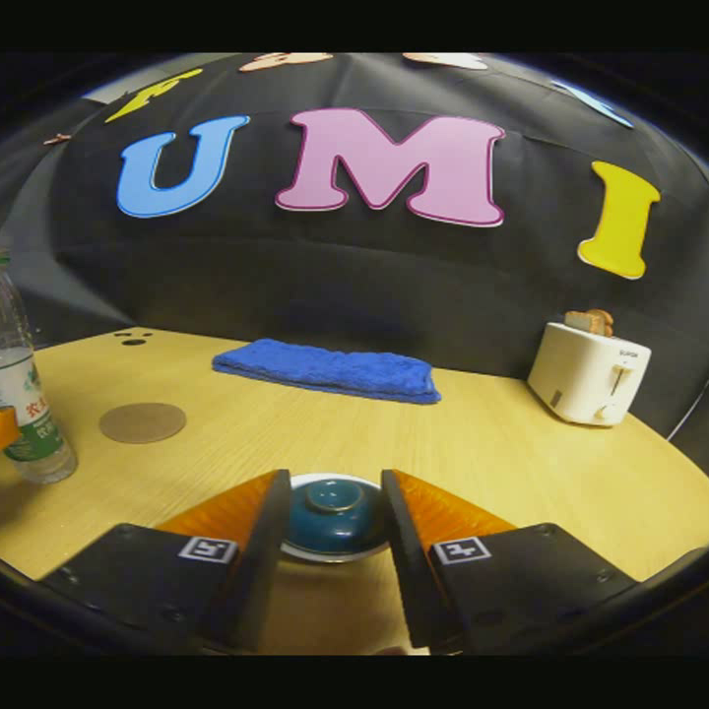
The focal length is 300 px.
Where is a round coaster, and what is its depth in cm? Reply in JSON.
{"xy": [137, 421], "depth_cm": 26.4}
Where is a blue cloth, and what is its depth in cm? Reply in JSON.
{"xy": [378, 375], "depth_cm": 45.3}
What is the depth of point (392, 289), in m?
0.488
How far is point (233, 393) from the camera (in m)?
0.376
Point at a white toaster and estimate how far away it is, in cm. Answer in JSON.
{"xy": [588, 370], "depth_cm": 30.8}
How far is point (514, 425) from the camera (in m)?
0.358
